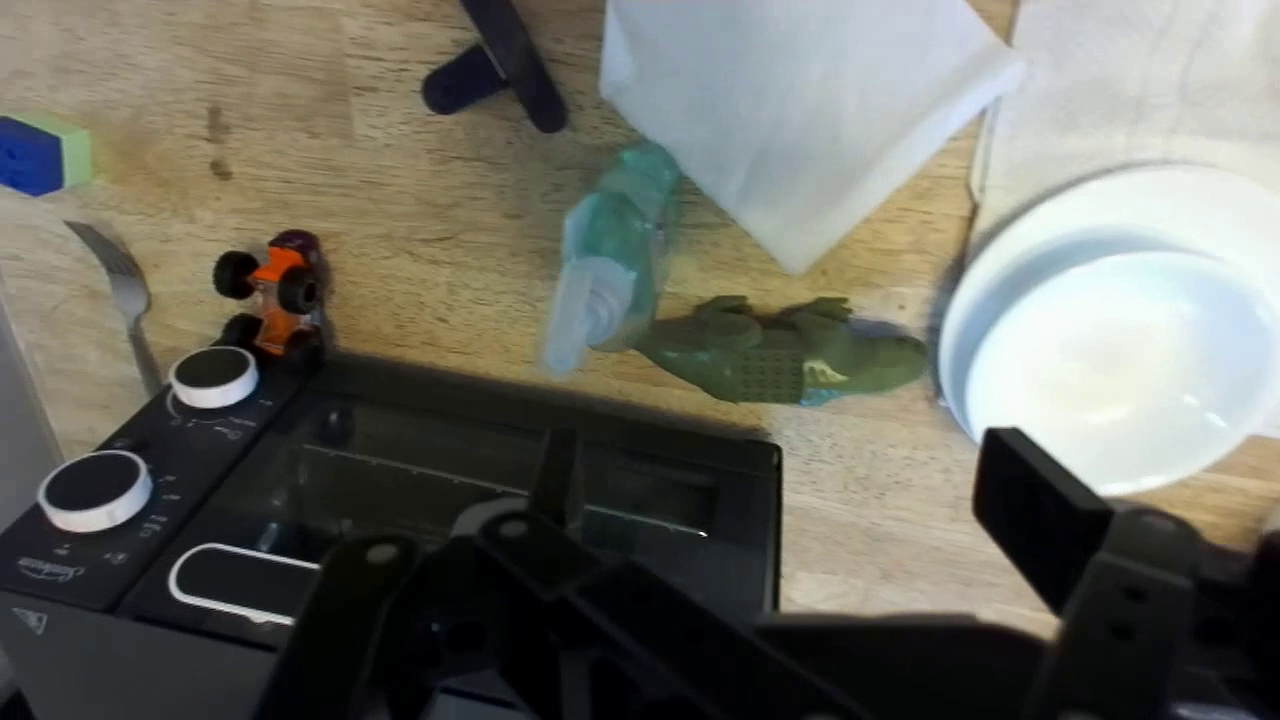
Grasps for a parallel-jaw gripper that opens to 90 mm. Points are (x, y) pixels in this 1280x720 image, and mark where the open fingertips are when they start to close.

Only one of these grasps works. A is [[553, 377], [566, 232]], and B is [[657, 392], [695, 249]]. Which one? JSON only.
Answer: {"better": "A", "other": "misses"}

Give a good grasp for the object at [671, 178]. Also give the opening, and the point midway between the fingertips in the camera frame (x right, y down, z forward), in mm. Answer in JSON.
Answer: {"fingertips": [[506, 307], [661, 309]], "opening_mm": 61, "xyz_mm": [-24, -21, 279]}

